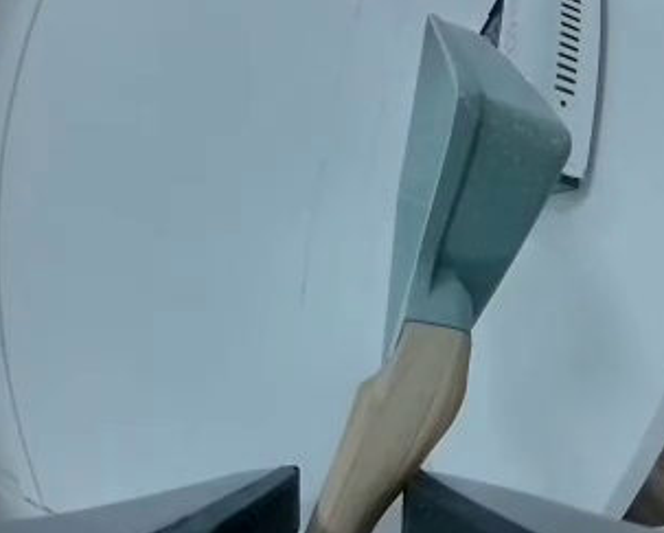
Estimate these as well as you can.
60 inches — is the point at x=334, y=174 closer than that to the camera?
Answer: yes
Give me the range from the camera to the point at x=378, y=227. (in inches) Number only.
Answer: 28.6
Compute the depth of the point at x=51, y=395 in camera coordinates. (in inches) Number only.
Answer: 33.2
